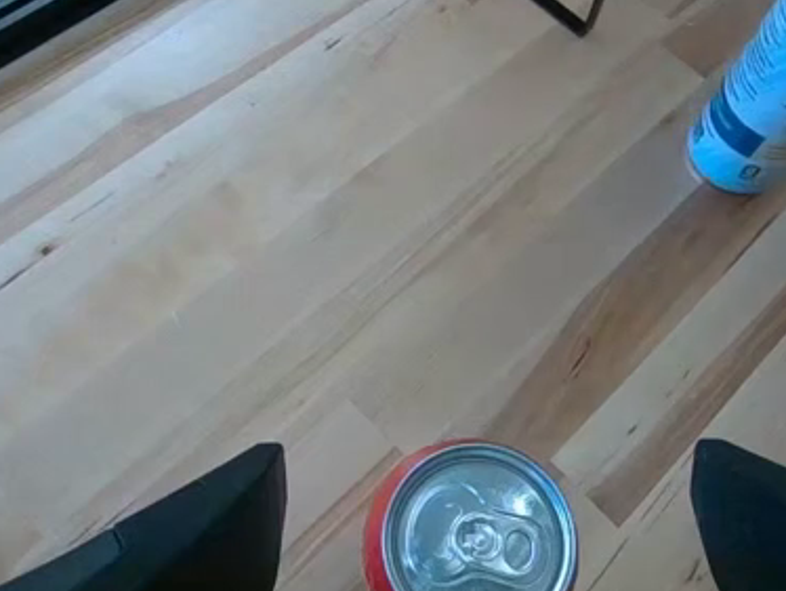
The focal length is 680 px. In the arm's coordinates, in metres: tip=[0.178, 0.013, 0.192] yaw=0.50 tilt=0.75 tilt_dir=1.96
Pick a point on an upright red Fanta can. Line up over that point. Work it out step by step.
Upright red Fanta can: pixel (469, 547)
Spot straight below the gripper: (435, 546)
Gap right in the picture ≈ 0.009 m
Gap up in the picture ≈ 0.000 m
Picture right, in the arm's axes = (cos(yaw), sin(yaw)) = (cos(0.50), sin(0.50)) = (0.878, 0.479)
Picture up, in the arm's axes = (-sin(yaw), cos(yaw)) = (-0.479, 0.878)
Move = gap right · picture right + gap up · picture up = 0.009 · (0.878, 0.479) + 0.000 · (-0.479, 0.878) = (0.008, 0.004) m
Target = tip + move = (0.178, 0.013) + (0.008, 0.004) = (0.186, 0.017) m
Distance to move = √(0.008² + 0.004²) = 0.009 m
Already lined up (within 0.02 m)? 0.009 < 0.02, so yes
